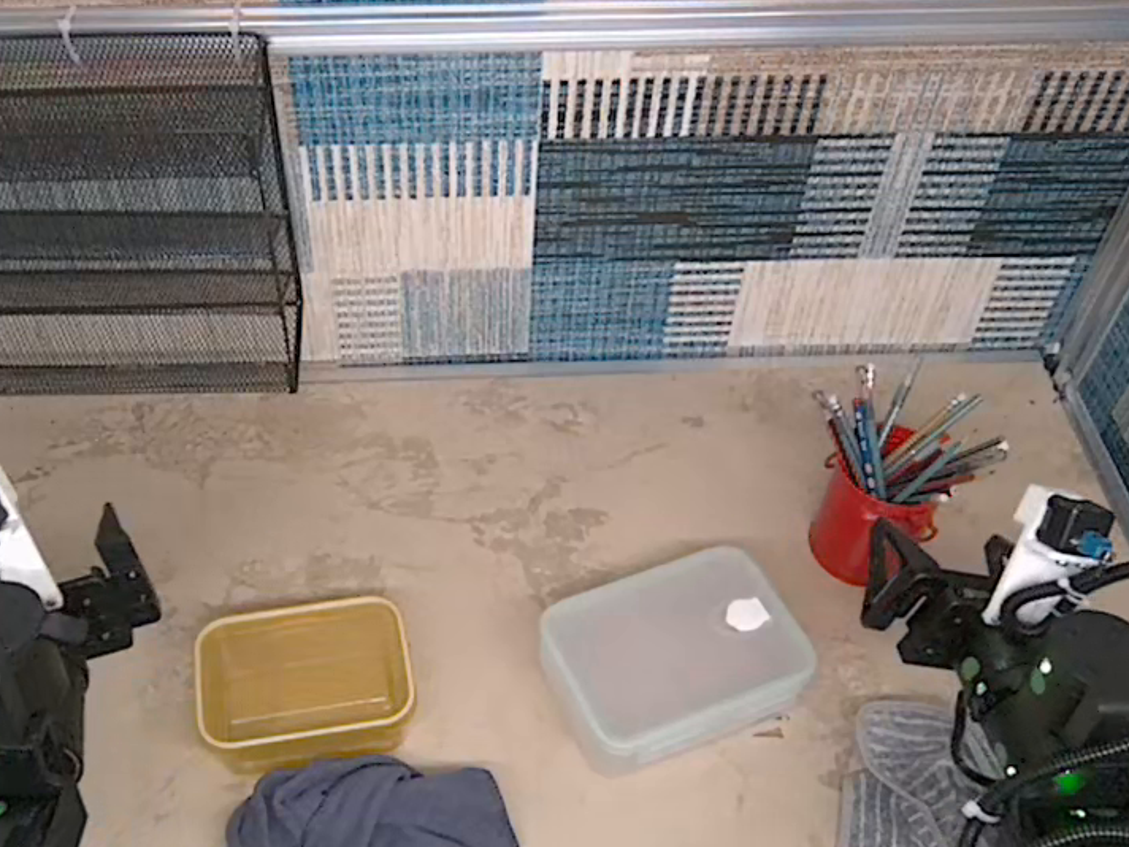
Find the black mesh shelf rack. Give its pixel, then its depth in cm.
(34, 211), 111.3 cm
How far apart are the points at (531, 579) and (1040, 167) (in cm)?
59.9
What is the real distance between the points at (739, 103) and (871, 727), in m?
0.538
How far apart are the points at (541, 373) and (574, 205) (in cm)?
19.6
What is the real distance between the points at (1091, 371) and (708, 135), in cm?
50.5
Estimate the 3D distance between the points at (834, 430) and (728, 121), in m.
0.296
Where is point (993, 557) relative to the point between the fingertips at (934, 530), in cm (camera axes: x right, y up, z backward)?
4.5, -2.0, -0.6
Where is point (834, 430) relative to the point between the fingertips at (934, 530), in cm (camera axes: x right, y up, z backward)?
-3.0, 7.7, -12.9
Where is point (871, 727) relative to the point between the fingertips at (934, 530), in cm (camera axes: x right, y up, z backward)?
-2.0, -15.4, -7.2
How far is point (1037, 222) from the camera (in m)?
1.150
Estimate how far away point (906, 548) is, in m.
0.788
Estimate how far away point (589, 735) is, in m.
0.905
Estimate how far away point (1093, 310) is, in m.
1.213
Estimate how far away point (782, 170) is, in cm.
111.0
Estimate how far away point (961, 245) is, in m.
1.174
